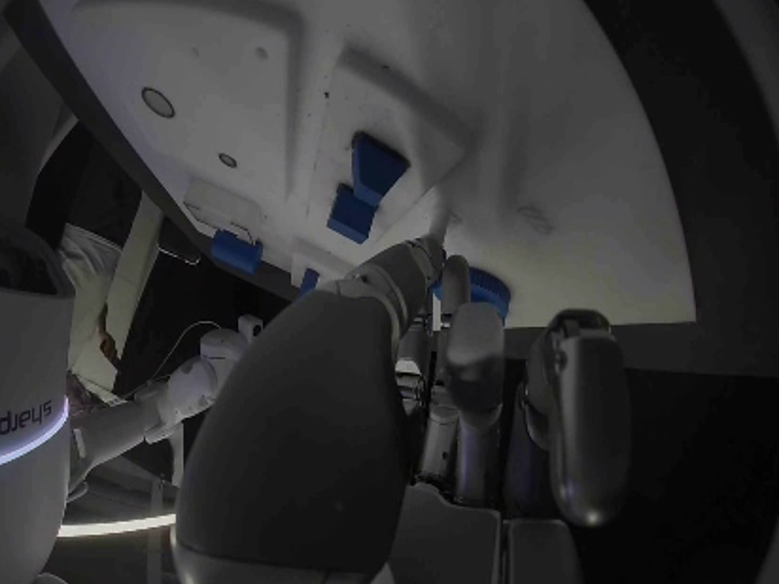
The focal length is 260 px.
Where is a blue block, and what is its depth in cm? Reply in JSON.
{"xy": [379, 169], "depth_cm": 8.4}
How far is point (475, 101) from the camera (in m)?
0.061
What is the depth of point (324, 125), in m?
0.084
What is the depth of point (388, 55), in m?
0.059
